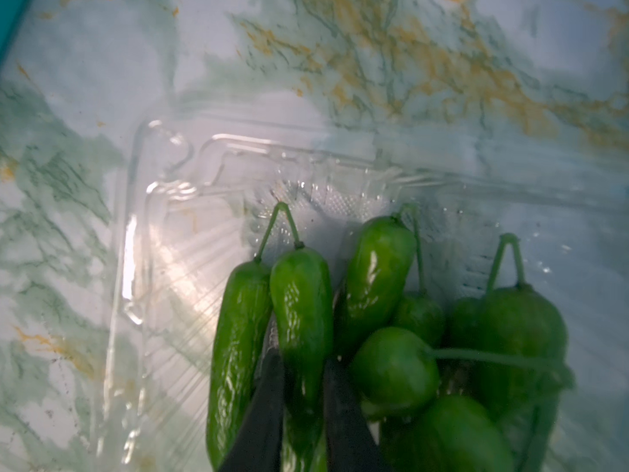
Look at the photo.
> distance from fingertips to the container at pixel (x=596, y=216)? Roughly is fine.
13 cm
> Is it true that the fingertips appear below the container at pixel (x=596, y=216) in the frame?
yes
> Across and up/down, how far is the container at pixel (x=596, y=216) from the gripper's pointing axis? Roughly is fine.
12 cm right, then 4 cm up
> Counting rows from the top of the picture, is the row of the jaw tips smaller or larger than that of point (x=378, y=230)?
larger
